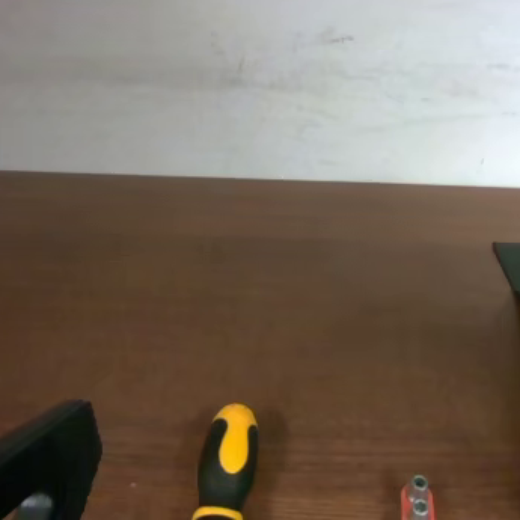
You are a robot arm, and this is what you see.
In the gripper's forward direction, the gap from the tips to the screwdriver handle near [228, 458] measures 4.1 in.
